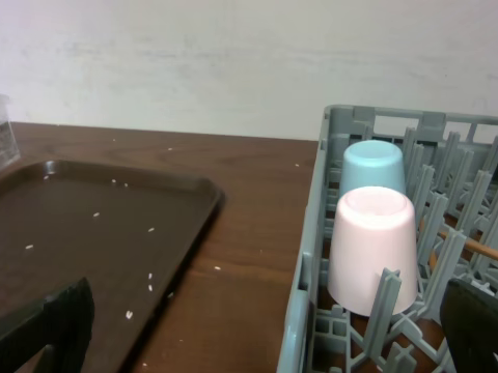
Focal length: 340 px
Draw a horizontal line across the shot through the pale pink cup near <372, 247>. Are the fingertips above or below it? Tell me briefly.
In the shot, the fingertips are below the pale pink cup near <372, 247>.
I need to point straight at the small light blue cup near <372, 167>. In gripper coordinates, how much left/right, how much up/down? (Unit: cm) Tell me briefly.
Move 9.0 centimeters to the right and 4.1 centimeters down.
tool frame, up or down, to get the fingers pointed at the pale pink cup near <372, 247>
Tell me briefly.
It's down in the gripper's frame.
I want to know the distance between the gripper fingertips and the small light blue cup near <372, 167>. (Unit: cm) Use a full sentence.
Right now, the small light blue cup near <372, 167> is 23.5 centimeters from the gripper tips.
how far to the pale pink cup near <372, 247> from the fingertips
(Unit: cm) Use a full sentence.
From the fingertips, the distance to the pale pink cup near <372, 247> comes to 15.9 centimeters.
